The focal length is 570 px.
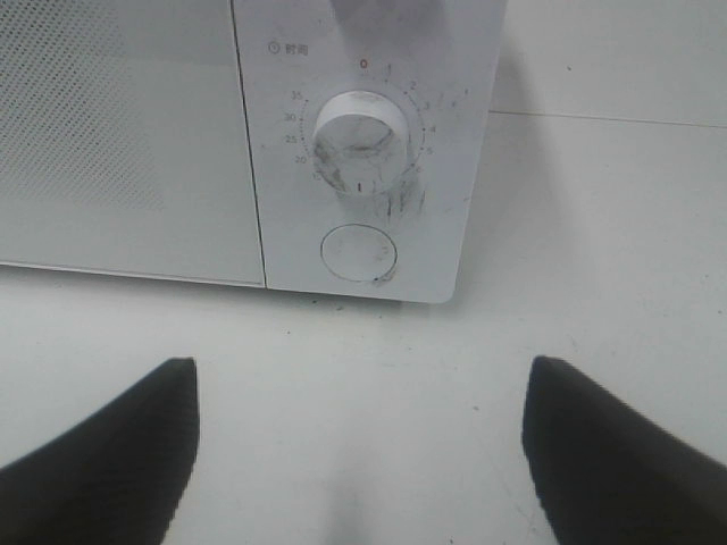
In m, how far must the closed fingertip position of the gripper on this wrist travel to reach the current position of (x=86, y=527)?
0.059

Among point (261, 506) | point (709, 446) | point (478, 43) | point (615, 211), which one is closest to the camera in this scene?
point (478, 43)

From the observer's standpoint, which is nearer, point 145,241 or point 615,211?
point 145,241

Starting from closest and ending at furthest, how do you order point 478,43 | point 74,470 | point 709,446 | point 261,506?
point 74,470 → point 478,43 → point 261,506 → point 709,446

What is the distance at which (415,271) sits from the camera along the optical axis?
269 mm

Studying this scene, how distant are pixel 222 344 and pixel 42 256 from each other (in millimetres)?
101

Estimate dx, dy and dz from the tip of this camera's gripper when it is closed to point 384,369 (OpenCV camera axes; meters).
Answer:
(0.010, 0.025, 0.151)

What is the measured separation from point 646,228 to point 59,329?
345 millimetres

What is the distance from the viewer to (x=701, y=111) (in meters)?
0.494

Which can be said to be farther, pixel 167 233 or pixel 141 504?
pixel 167 233

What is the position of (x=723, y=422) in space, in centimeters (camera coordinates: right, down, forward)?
(16.0, 7.7, 25.6)

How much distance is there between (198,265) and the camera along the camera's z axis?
0.280m

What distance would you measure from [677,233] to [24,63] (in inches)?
14.29

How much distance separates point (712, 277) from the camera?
33.1 centimetres

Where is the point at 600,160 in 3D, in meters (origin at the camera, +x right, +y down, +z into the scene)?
(0.177, -0.068, 0.427)

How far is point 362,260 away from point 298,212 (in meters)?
0.039

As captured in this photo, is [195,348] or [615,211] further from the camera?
[615,211]

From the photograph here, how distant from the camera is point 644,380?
0.891 ft

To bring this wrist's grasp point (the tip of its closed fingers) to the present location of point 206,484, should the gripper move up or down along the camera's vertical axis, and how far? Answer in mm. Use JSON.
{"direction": "down", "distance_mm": 61}

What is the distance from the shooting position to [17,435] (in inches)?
9.39

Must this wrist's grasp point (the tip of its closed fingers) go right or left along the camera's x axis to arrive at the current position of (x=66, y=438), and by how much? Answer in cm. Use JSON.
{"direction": "left", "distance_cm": 4.4}

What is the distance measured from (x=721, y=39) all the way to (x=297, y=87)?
0.628 m

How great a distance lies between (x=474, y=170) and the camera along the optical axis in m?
0.230

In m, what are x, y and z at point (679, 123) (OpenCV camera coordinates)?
(0.264, -0.107, 0.479)

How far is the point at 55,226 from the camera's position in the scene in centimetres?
27.2

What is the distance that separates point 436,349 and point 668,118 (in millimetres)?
338

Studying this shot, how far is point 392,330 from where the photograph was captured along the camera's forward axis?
0.951ft
